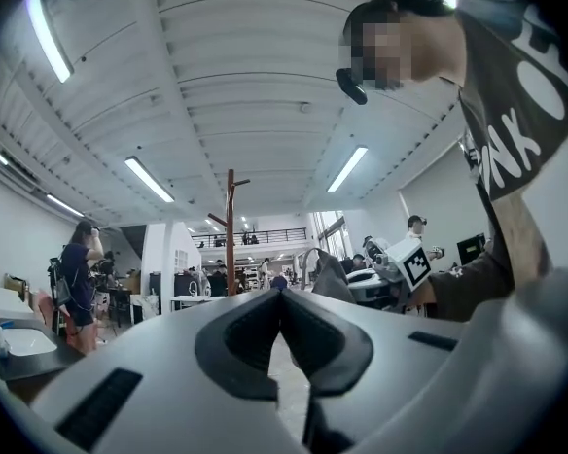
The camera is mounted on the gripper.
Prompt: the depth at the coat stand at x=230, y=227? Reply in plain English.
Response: Around 2 feet.

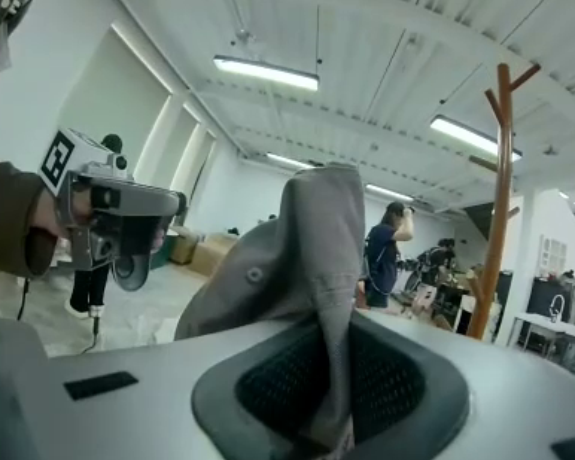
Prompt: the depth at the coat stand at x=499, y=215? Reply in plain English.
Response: Around 1 foot.

